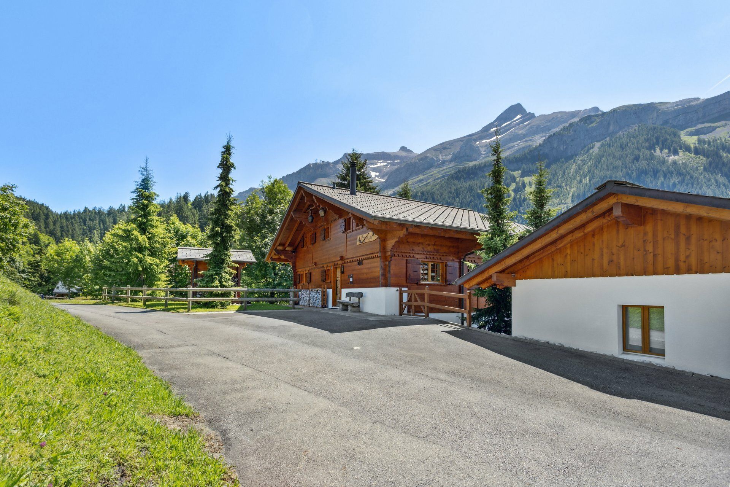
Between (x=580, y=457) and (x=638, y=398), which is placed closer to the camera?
(x=580, y=457)

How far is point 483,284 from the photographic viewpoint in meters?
11.8

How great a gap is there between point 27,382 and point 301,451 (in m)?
2.84

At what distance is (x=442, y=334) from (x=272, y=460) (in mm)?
7506

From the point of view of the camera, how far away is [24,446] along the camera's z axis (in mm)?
2795

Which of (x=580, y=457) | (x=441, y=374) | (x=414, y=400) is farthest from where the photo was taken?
(x=441, y=374)

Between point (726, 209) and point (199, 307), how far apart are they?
2115 centimetres

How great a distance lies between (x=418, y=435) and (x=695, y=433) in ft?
10.6

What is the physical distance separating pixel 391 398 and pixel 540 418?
1914 mm

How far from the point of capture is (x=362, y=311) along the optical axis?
17312 millimetres

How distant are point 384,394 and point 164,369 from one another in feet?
13.3

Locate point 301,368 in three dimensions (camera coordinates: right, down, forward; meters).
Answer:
(-1.14, 2.25, 7.09)

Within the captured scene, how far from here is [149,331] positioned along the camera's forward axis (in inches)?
447

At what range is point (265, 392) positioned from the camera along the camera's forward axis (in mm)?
5699

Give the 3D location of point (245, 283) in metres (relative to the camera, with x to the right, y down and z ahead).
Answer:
(-11.71, 3.88, 38.41)

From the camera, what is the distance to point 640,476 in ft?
11.5

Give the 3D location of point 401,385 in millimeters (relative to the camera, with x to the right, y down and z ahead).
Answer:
(572, 2209, 6137)

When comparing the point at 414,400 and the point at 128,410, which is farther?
the point at 414,400

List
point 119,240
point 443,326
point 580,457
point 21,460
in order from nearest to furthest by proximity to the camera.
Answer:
point 21,460
point 580,457
point 443,326
point 119,240

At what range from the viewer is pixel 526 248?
32.6 ft

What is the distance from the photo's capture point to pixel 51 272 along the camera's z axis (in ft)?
214

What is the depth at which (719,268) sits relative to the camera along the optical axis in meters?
6.83

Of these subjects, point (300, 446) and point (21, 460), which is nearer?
point (21, 460)
